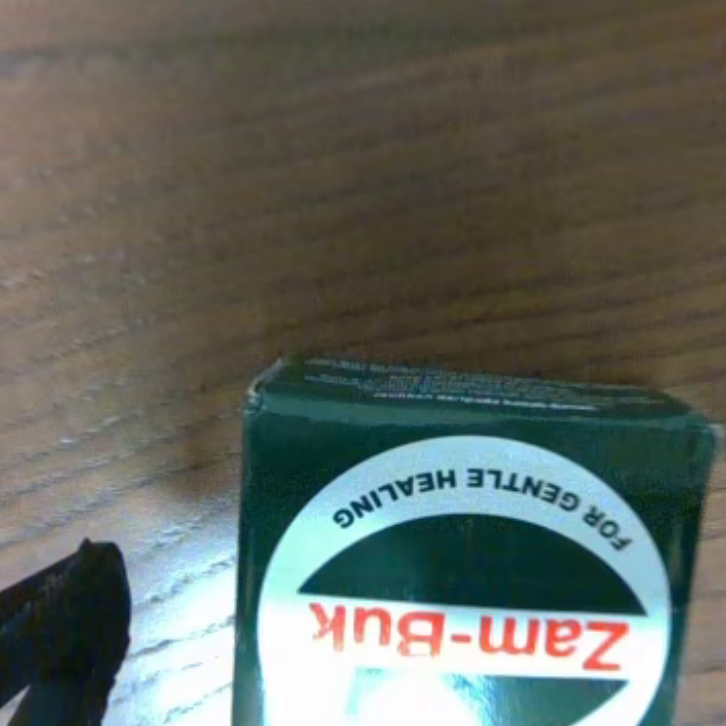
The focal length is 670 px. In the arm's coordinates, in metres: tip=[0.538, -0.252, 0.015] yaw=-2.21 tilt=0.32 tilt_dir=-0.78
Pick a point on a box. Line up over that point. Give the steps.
Box: at (474, 504)
Spot straight below the gripper: (440, 602)
Offset right in the image ≈ 0.005 m
Offset up in the image ≈ 0.017 m
Image right, in the arm's axes = (cos(yaw), sin(yaw)) = (cos(-2.21), sin(-2.21)) = (-0.597, -0.803)
Image up, in the arm's axes = (-sin(yaw), cos(yaw)) = (0.803, -0.597)
Move = offset right × image right + offset up × image up = 0.005 × (-0.597, -0.803) + 0.017 × (0.803, -0.597) = (0.011, -0.014) m
New position = tip + move = (0.538, -0.252) + (0.011, -0.014) = (0.549, -0.266) m
Distance to move = √(0.011² + (-0.014)²) = 0.018 m
Lined up before the move (within 0.02 m)? 0.018 < 0.02, so yes
